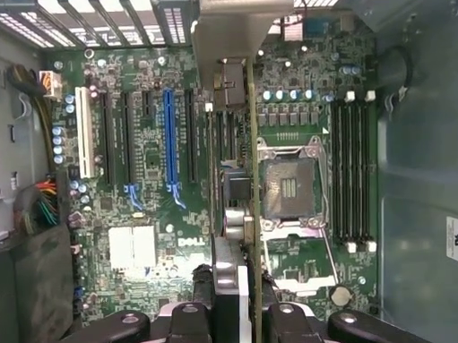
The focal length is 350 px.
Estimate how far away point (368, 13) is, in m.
0.28
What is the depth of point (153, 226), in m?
0.35
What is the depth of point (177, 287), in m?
0.36
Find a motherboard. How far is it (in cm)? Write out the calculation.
Position in the image: (146, 149)
Edges: (70, 191), (375, 173)
Size in pixels = sqrt((375 - 70)^2 + (191 - 173)^2) = 306 px
True size: about 30.3 cm
Depth = focal length * true size / size in pixels = 350 * 30.3 / 306 = 34.7 cm
